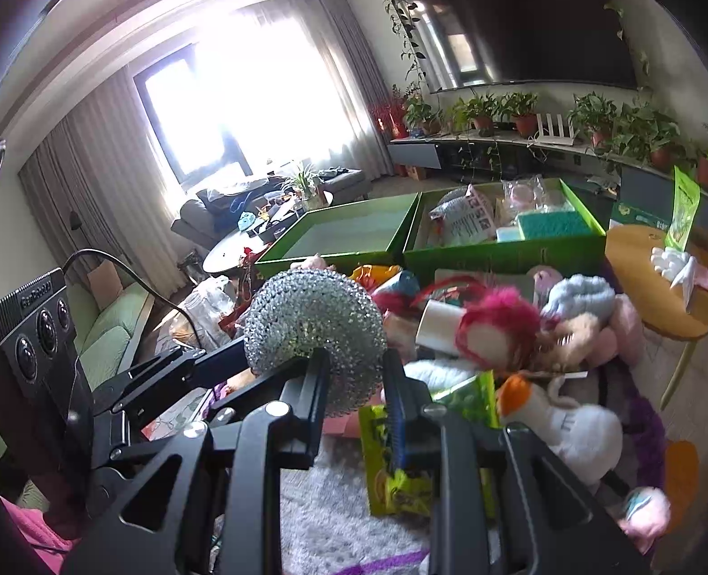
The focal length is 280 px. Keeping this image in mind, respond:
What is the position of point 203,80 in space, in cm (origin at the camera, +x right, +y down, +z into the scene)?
(-142.8, -196.1, 176.4)

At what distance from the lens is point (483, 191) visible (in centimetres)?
43.8

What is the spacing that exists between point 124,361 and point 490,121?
285.2 cm

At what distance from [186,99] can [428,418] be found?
2951mm

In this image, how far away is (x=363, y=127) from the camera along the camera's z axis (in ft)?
8.071

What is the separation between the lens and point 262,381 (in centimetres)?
10.7

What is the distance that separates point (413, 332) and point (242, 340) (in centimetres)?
16.8

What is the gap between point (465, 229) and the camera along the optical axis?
1.306ft

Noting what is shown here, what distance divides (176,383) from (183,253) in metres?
2.679

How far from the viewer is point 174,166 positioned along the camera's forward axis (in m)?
2.013

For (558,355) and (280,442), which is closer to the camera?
(280,442)

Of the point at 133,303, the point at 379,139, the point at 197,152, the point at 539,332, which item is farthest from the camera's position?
the point at 379,139

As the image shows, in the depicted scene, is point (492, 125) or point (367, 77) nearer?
point (492, 125)

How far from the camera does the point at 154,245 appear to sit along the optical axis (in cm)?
211.1

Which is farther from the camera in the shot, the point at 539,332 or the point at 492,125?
the point at 492,125

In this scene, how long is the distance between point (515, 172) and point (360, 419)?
1.755 meters

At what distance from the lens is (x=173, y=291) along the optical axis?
236.8 cm

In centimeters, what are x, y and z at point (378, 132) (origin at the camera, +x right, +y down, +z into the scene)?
(24.1, -154.6, 243.8)

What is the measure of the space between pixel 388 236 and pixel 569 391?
0.440 metres

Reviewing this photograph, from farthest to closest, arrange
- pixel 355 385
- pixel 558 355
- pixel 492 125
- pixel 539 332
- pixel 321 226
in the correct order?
pixel 492 125
pixel 321 226
pixel 539 332
pixel 558 355
pixel 355 385

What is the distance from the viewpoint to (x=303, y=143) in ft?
7.994

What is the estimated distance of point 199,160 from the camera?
2.129 m

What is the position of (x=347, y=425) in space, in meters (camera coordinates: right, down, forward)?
(-0.006, 0.130, 0.236)
